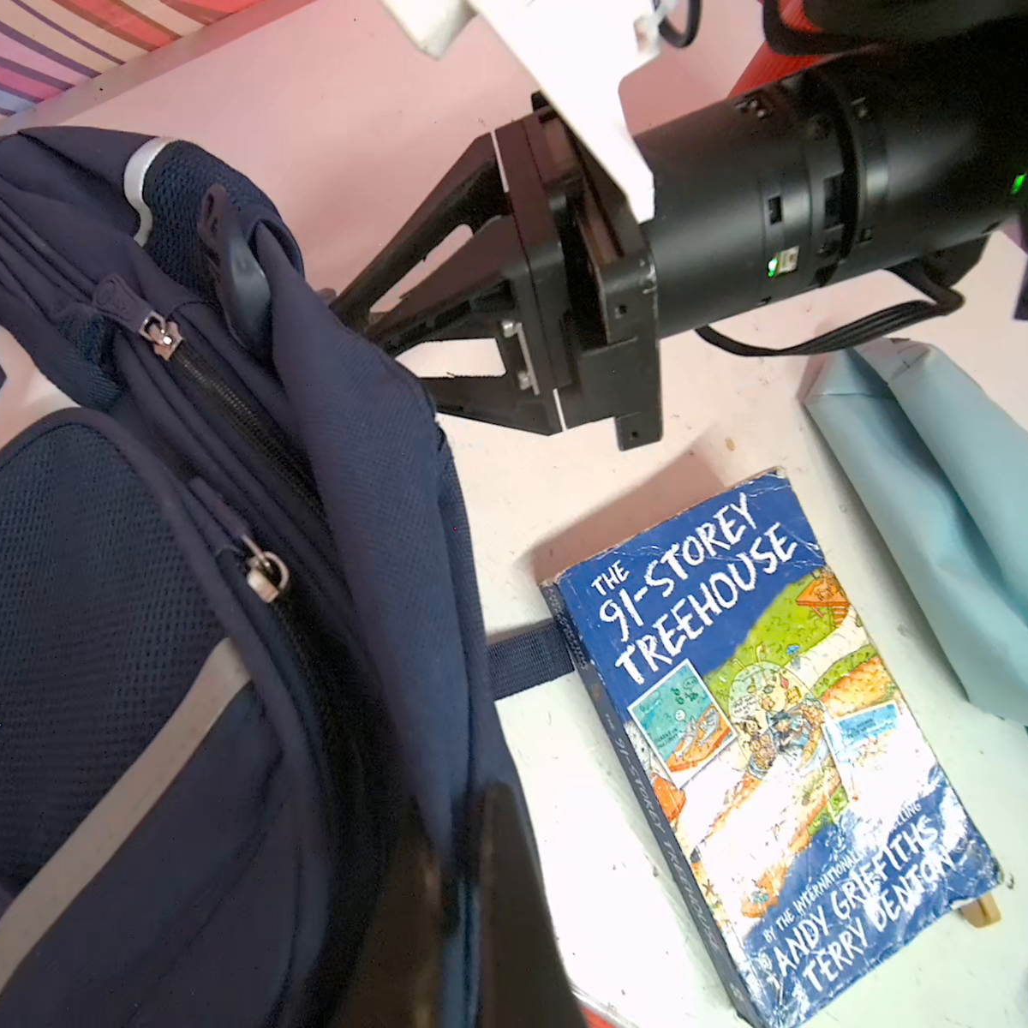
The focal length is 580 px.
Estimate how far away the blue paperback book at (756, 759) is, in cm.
27.5
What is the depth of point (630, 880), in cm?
26.3
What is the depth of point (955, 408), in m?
0.304
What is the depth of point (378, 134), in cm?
36.3
